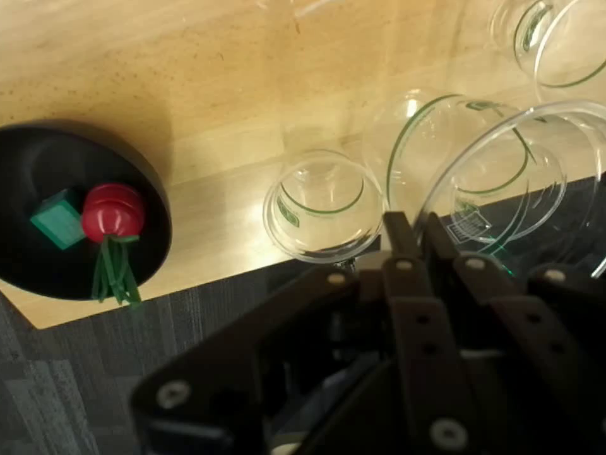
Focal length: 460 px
The depth at the point at <435, 409> is 2.7 inches.
A string stretched from the point at <123, 51> to the point at <401, 340> would measure 15.0 inches.
Comparing how far the point at <191, 191> and the point at <123, 51> are from the camera, the farther is the point at <191, 191>.
When the point at <74, 170> and the point at <401, 340> are compared by distance to the camera, the closer is the point at <401, 340>.
Relative to the camera, the point at <59, 165> sits at a depth of 17.2 inches.
The distance between the lens and the point at <208, 144> is 17.1 inches.
